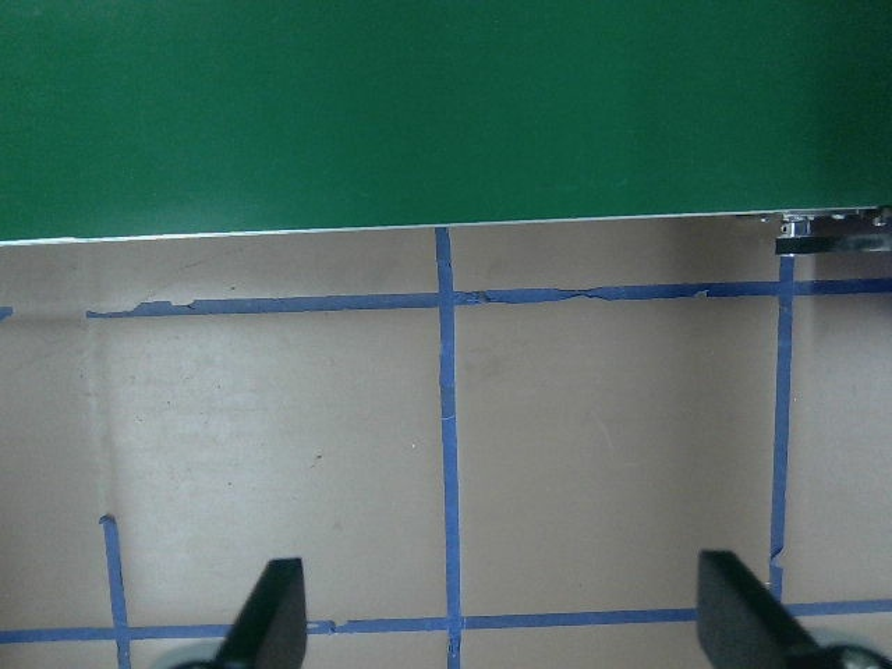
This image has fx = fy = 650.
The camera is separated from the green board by 36.6 cm.
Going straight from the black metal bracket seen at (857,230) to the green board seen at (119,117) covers 44.0 cm.
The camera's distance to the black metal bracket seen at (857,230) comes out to 39.3 cm.
